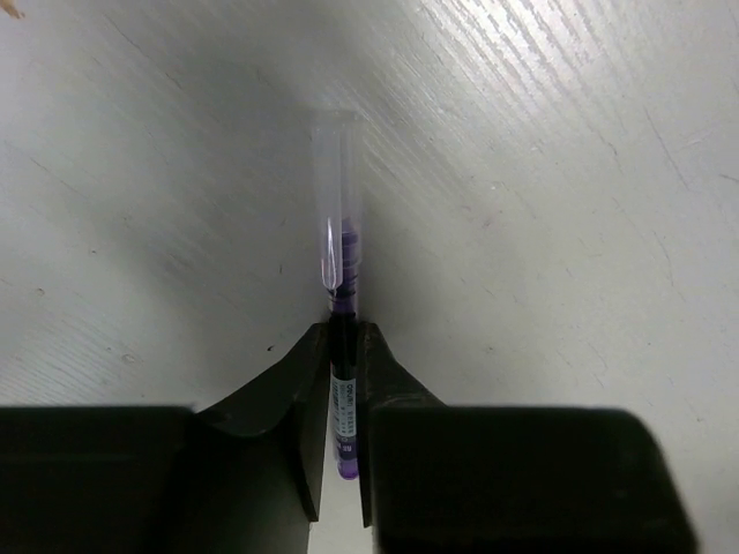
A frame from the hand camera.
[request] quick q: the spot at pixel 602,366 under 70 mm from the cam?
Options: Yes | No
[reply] No
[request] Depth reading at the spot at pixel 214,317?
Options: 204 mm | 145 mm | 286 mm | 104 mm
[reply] 145 mm
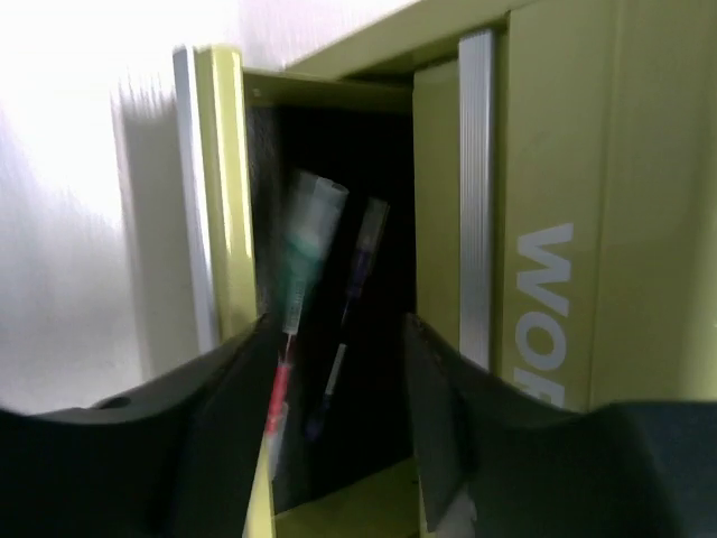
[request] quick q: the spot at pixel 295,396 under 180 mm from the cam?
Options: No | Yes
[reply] No
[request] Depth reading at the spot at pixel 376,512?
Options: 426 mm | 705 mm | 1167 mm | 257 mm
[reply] 257 mm
